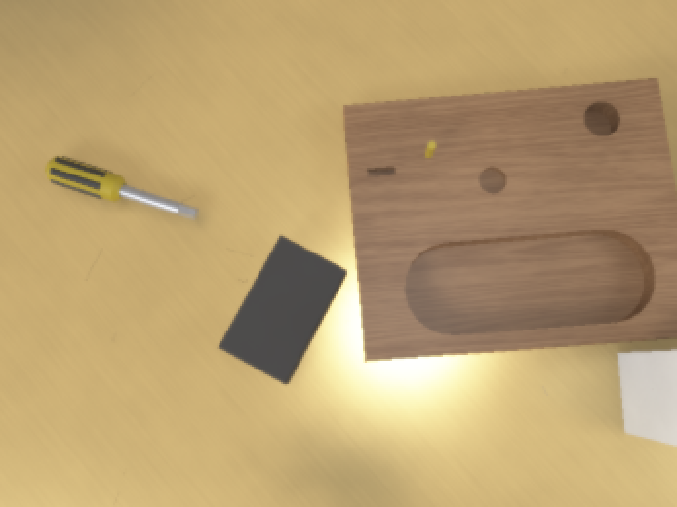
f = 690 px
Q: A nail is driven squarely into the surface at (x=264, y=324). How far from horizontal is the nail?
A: Roughly 90°.
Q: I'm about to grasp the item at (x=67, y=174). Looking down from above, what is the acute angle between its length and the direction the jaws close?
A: Roughly 18°.
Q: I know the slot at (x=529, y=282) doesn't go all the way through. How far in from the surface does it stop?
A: Roughly 1.4 cm.
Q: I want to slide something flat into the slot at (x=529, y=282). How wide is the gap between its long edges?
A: Roughly 5.0 cm.
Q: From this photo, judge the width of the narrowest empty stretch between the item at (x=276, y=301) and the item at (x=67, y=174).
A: Roughly 4.9 cm.
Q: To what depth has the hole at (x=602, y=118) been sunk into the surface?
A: Roughly 1.4 cm.
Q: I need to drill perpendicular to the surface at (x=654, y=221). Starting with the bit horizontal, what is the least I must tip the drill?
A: Roughly 90°.
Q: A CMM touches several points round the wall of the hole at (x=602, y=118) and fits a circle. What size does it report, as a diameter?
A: Roughly 2.0 cm.
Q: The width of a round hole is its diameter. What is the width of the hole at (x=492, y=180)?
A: Roughly 1.5 cm.
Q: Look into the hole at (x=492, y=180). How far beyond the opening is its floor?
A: Roughly 0.6 cm.
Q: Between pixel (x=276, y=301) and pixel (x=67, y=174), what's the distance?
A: Roughly 14.0 cm.
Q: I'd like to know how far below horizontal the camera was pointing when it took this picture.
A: Roughly 81°.
